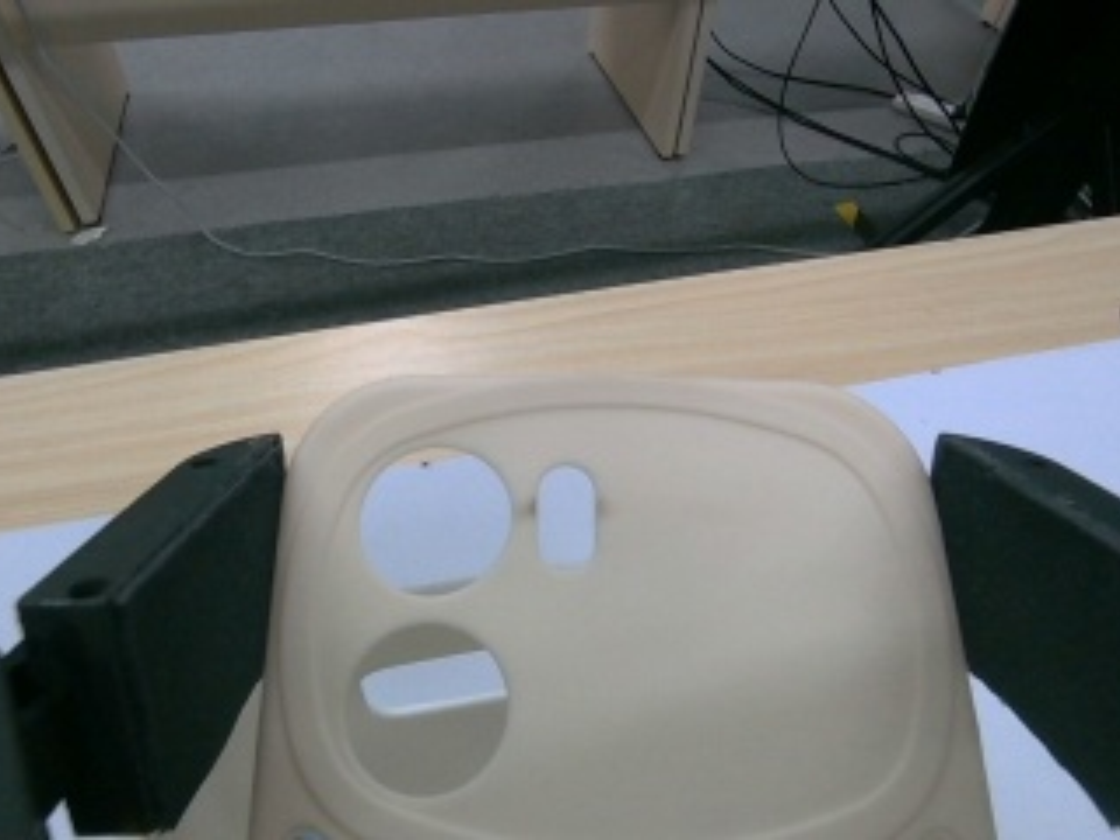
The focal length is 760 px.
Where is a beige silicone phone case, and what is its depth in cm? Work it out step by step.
Position in the image: (719, 694)
Edges: (274, 609), (950, 609)
Size in the image = 950 - 274 = 676 px
Physical size ≈ 7.9 cm
Depth = focal length × physical size / size in the image = 760 × 7.9 / 676 = 8.9 cm
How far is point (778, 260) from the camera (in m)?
1.430
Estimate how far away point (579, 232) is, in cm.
147.7
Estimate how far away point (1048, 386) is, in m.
0.299
